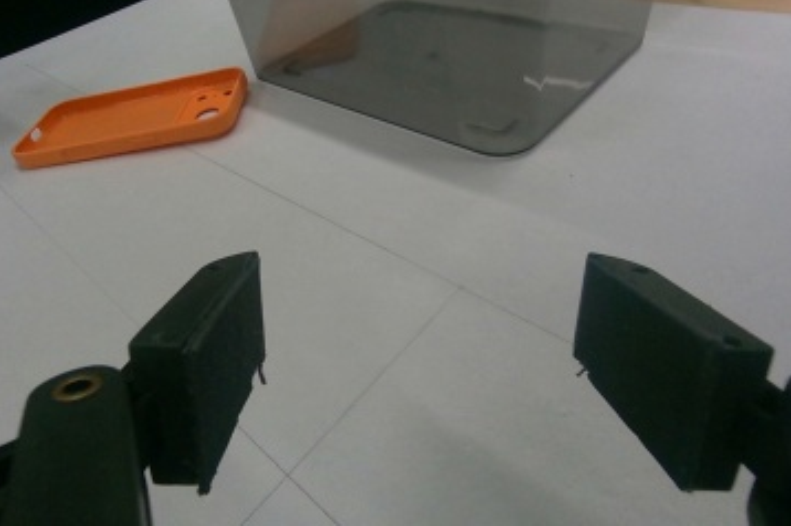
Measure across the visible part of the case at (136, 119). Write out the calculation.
Physical size ≈ 15.7 cm
Opposite edges: (17, 144), (246, 98)
Apparent size = √((246 - 17)² + (144 - 98)²) = 234 px
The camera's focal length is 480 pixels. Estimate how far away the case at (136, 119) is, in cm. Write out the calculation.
Distance from the camera = focal length · physical size / apparent size = 480 · 15.7 / 234 = 32.2 cm
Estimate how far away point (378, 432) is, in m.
0.16
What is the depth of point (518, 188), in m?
0.23
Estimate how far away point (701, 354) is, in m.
0.07
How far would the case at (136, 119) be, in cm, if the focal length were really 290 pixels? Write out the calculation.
Distance from the camera = focal length · physical size / apparent size = 290 · 15.7 / 234 = 19.5 cm
